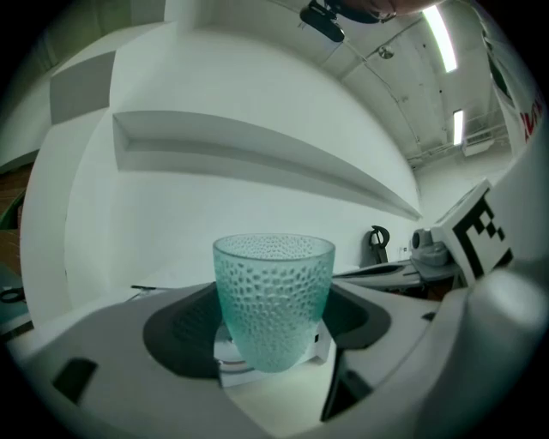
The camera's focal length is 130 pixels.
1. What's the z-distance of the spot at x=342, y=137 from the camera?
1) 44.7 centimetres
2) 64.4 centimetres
2
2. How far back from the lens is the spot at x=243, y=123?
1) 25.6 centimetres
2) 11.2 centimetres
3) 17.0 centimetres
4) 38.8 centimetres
4
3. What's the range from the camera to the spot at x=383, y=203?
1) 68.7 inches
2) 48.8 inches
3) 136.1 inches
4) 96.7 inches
2
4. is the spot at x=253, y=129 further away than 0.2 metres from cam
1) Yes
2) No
1
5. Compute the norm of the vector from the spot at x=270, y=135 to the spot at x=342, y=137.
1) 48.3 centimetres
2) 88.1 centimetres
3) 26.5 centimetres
1
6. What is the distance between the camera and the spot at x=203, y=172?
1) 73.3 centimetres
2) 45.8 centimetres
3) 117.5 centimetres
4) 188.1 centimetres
2
